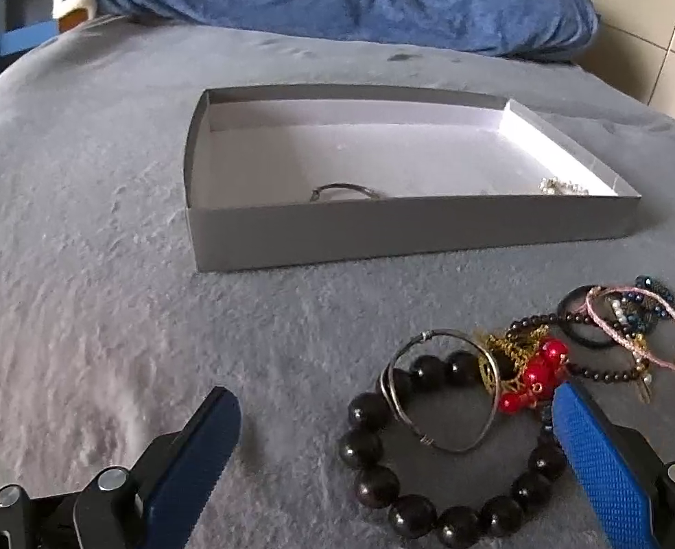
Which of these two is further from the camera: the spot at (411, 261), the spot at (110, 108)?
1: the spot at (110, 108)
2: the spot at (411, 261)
1
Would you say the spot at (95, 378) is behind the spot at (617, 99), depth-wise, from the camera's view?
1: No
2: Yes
1
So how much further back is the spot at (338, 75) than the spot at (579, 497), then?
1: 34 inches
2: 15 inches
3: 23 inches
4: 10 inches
2
